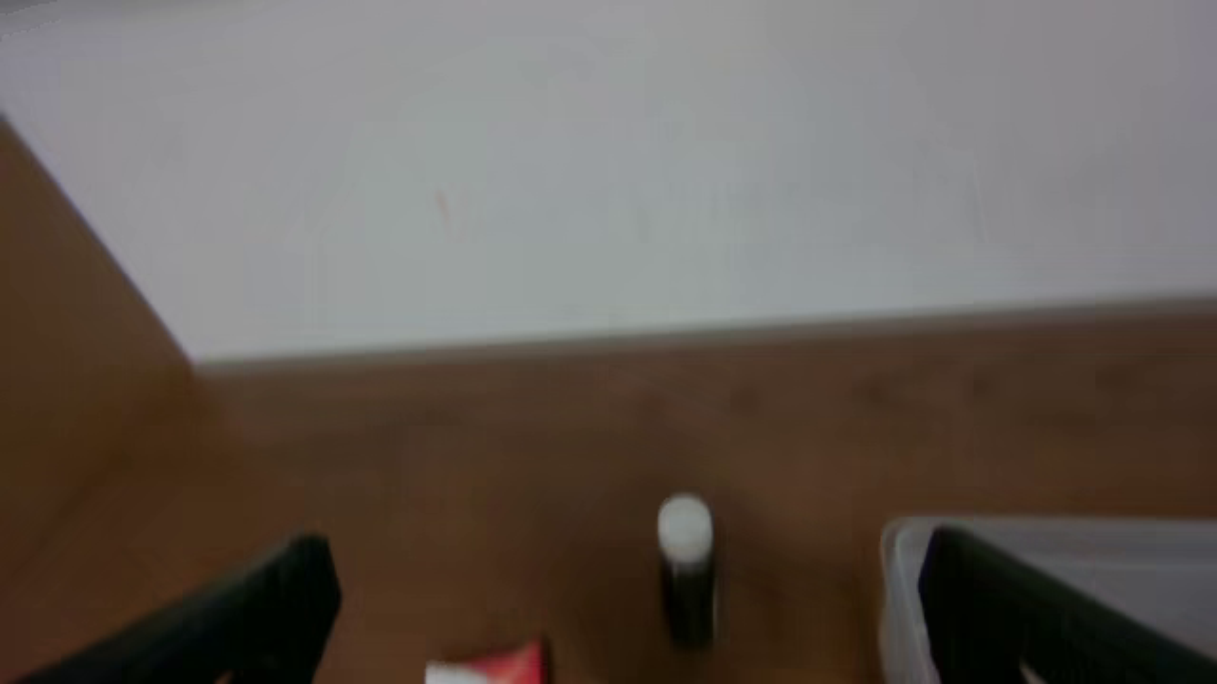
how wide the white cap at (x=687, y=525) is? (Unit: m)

Around 0.029 m

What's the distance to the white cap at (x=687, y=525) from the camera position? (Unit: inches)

Around 13.4 in

